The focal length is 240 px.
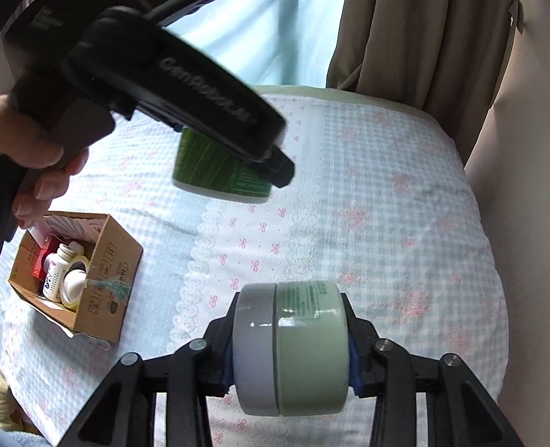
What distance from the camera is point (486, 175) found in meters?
0.465

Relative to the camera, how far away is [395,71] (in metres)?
0.494

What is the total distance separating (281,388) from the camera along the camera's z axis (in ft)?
0.222

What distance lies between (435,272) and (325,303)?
292 mm

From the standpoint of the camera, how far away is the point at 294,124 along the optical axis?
1.583 feet

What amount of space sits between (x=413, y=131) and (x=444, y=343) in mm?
452

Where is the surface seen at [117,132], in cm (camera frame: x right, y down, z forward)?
(-50.1, -29.6, 58.7)

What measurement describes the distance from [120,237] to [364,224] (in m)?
0.364

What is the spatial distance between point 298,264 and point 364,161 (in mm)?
237

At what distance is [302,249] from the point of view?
0.327 meters

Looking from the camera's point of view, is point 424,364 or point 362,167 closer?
point 424,364

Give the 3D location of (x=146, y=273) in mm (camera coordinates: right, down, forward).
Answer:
(-205, 75, 330)

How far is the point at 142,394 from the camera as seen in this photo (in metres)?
0.053

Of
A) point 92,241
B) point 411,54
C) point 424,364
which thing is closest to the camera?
point 424,364

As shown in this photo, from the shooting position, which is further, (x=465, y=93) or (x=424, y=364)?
(x=465, y=93)

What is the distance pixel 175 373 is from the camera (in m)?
0.060

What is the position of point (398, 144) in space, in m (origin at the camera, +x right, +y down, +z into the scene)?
(0.255, -0.171, 0.430)

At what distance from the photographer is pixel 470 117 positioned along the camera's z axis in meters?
0.456

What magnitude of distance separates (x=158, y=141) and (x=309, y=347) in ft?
1.941

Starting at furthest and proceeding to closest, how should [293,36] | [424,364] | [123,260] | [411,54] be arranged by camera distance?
1. [293,36]
2. [411,54]
3. [123,260]
4. [424,364]

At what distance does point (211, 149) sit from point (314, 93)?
1.861 ft

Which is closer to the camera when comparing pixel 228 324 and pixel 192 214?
pixel 228 324

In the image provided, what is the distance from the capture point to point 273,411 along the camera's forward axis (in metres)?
0.072
